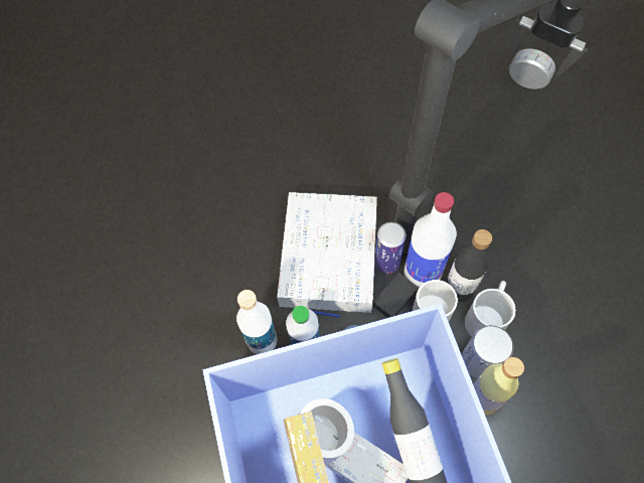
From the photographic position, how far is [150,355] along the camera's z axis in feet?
4.049

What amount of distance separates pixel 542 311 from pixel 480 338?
0.687 ft

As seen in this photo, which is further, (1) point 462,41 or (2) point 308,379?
(2) point 308,379

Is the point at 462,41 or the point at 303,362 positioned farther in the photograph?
the point at 303,362

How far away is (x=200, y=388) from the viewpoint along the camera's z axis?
1.203m

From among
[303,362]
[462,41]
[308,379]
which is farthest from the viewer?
[308,379]

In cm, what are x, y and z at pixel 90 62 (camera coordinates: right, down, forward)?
(-58.5, -45.0, 157.1)

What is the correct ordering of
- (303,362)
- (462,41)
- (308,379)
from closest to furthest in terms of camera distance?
(462,41), (303,362), (308,379)

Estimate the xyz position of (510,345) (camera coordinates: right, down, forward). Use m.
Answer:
(0.332, 0.184, 1.114)

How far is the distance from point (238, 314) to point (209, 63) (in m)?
0.743

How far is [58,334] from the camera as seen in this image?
1.258 metres

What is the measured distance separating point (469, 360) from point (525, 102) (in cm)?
66.8

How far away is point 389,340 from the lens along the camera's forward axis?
1120 millimetres

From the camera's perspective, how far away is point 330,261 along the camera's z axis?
1254mm

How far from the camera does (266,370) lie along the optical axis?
107.2 centimetres

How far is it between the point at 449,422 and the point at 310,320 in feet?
1.062

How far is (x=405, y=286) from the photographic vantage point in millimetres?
1259

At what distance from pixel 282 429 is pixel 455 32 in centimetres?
75.8

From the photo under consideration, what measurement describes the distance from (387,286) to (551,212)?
1.313 feet

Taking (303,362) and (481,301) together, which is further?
(481,301)

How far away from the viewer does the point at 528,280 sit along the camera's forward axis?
4.217 feet

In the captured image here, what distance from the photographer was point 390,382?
3.416 feet

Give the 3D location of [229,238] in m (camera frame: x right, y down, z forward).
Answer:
(-0.198, -0.005, 1.343)
